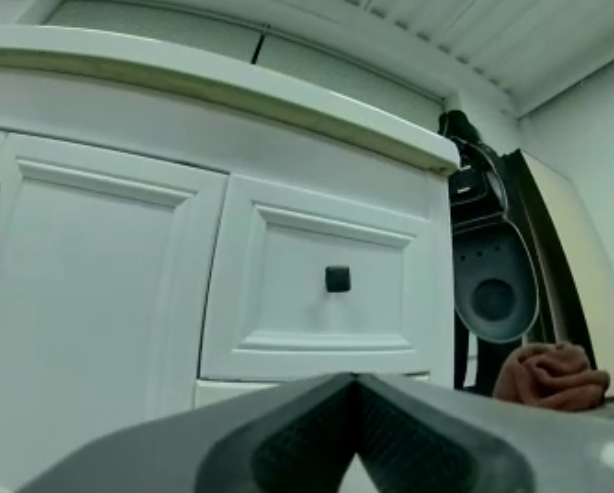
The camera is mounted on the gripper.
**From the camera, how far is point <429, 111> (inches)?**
87

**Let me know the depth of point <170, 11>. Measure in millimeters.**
1674

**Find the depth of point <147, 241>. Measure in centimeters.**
28

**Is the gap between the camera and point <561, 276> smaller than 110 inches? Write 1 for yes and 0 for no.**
1

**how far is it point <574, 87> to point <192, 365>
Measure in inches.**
136

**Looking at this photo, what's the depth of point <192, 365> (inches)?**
11

